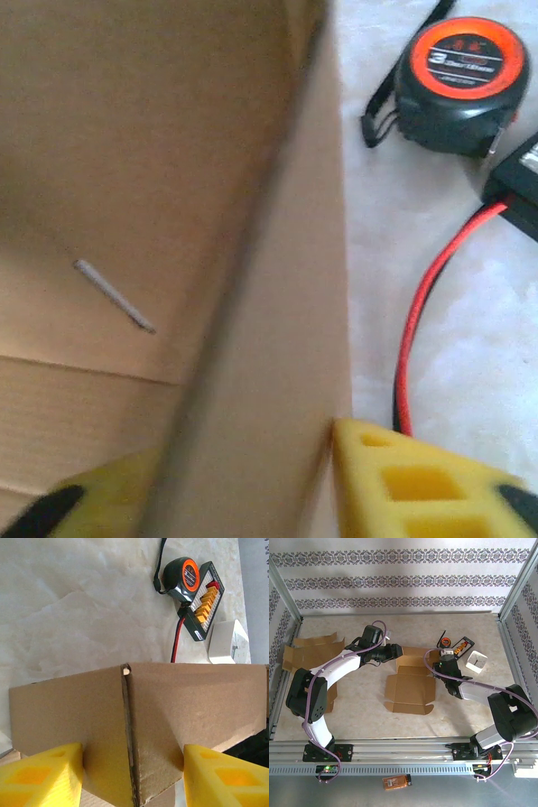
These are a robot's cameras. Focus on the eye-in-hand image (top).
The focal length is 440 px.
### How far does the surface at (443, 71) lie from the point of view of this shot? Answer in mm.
~181 mm

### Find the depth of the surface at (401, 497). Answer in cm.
~7.1 cm

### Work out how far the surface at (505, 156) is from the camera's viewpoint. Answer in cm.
~19.8 cm

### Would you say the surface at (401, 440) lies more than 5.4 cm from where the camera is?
yes

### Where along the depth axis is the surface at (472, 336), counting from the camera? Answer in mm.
~164 mm

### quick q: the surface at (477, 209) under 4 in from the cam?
no

